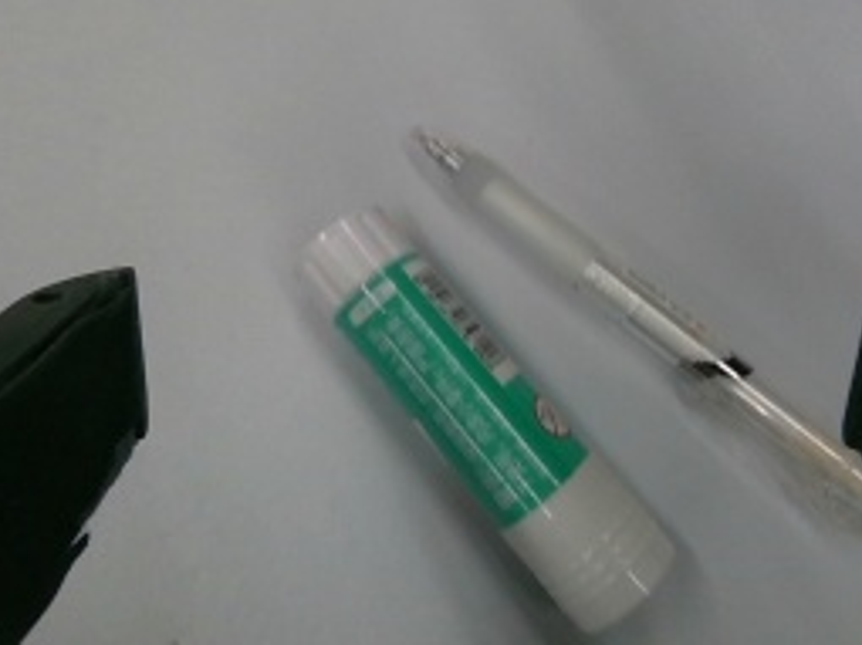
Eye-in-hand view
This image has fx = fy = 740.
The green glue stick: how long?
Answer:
3.8 in
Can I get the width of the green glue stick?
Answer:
0.9 in
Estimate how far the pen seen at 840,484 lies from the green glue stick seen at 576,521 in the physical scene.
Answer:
2.5 in
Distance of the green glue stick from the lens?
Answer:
5.6 in
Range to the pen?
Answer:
6.3 in
